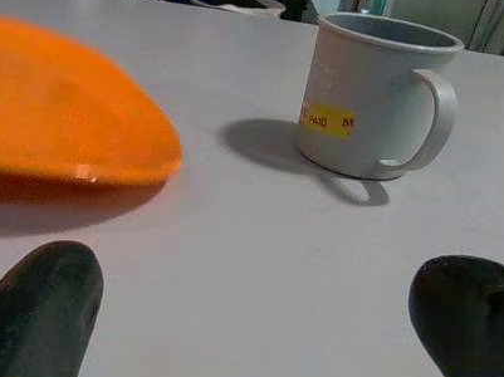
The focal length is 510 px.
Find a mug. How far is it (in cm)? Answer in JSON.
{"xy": [372, 122], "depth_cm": 26.9}
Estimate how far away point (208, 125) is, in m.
0.325
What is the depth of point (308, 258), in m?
0.213
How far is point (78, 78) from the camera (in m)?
0.330
